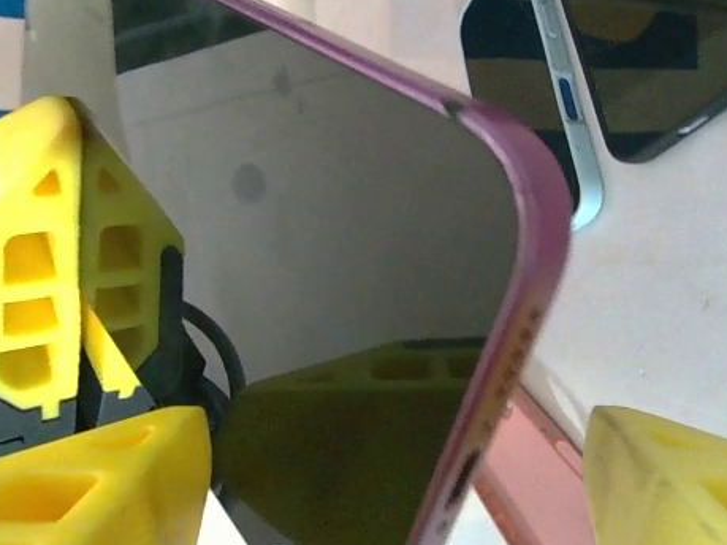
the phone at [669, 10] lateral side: Right.
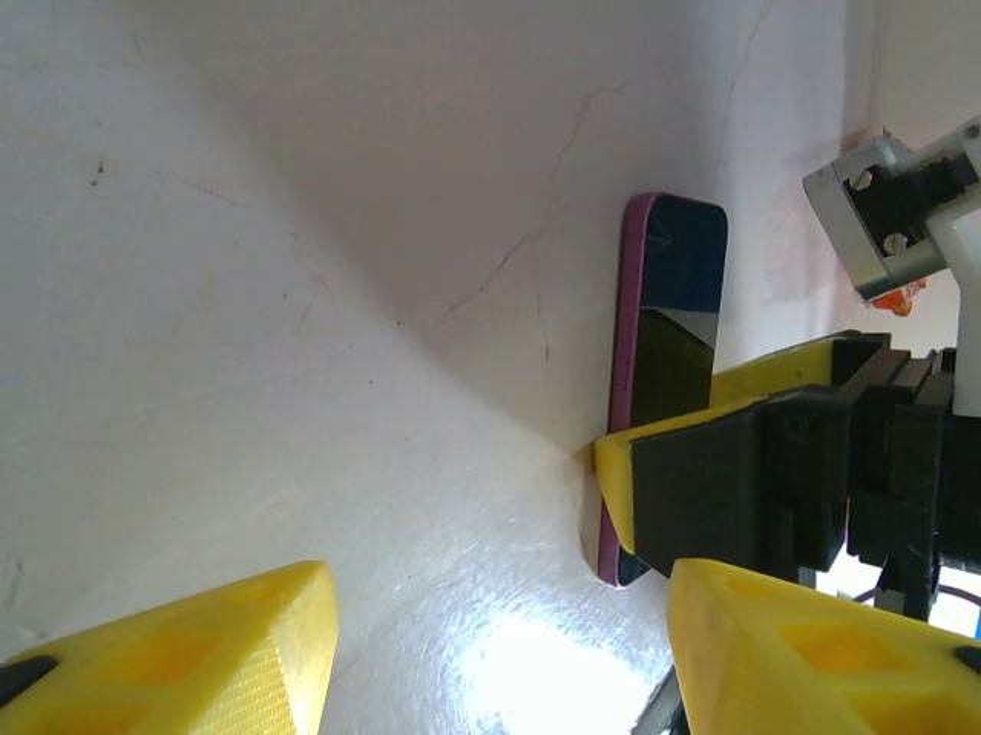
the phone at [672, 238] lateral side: Right.
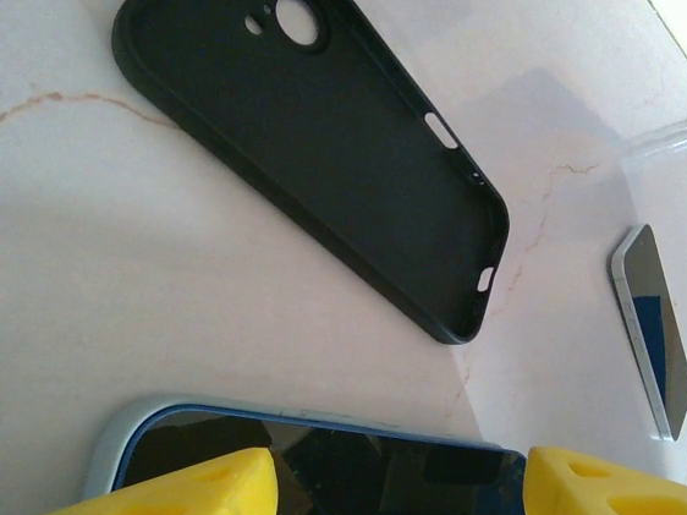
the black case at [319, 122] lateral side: Left.
